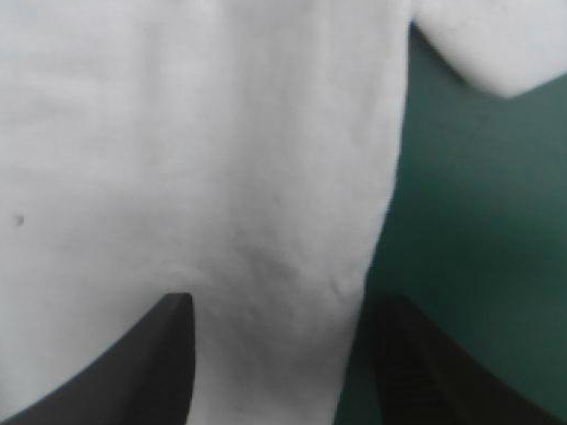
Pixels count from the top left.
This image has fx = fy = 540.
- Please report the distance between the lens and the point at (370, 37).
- Roughly 10 centimeters
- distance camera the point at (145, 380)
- Roughly 8 centimeters
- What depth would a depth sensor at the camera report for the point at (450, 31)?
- Roughly 10 centimeters
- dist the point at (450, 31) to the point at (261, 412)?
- Roughly 9 centimeters
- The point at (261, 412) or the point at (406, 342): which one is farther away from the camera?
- The point at (261, 412)
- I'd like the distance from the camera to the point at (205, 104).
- Roughly 11 centimeters
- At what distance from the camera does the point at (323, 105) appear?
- Roughly 10 centimeters
